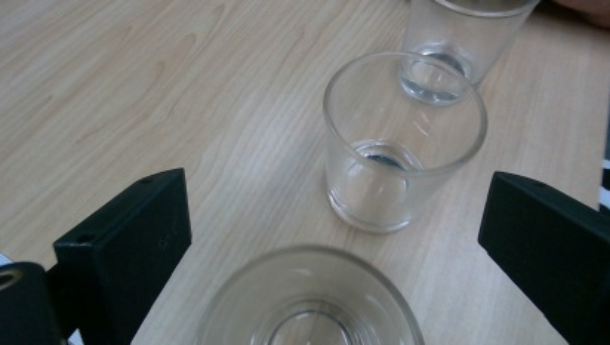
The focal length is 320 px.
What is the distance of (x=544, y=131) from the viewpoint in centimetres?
23.9

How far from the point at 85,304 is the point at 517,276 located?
9.7cm

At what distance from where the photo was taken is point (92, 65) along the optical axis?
0.944ft

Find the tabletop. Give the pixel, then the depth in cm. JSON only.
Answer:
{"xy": [141, 85], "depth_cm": 27.4}

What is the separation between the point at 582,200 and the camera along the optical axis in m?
0.21

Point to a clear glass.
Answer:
[310, 307]

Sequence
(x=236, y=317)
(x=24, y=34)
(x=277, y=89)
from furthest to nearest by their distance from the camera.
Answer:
1. (x=24, y=34)
2. (x=277, y=89)
3. (x=236, y=317)

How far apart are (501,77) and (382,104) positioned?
0.469 feet

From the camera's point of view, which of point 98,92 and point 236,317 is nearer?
point 236,317

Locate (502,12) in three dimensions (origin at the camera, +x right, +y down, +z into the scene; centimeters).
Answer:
(11.1, -9.0, 17.9)

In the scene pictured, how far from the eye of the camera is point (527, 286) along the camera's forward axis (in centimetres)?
7.7

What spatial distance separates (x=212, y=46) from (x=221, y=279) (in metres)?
0.21

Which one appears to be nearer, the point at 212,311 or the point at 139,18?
the point at 212,311

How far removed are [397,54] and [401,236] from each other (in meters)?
0.11

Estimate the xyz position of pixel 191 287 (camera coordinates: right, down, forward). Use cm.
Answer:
(-6.8, 6.9, 19.1)

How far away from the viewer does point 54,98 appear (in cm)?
27.0

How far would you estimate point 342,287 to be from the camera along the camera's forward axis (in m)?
0.19

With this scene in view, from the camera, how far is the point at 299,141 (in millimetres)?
240

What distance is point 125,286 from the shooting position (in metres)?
0.07
